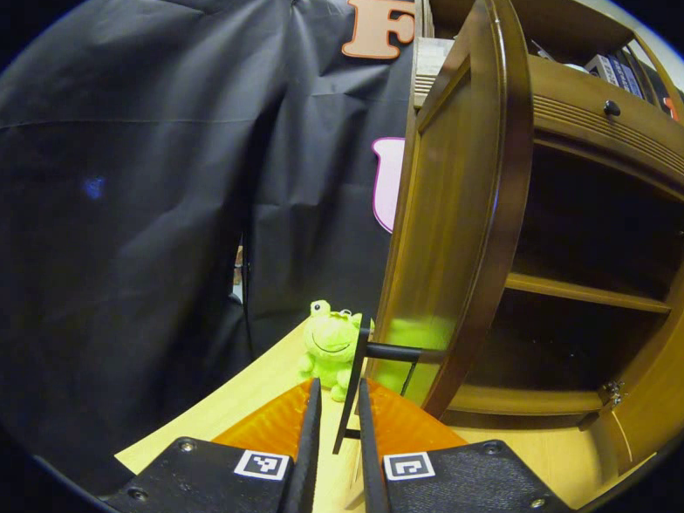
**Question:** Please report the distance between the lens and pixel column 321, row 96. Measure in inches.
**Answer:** The depth is 27 in.

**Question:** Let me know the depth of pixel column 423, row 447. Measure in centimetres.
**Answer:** About 7 cm from the camera.

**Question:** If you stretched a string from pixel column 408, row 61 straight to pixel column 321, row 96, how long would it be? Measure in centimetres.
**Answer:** About 32 cm.

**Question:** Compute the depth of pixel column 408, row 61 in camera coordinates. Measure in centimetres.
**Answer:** Roughly 65 cm from the viewpoint.

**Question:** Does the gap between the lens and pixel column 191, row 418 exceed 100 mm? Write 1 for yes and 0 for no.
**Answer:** 1

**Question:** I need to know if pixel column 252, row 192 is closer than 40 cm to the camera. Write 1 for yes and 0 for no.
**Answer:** 0

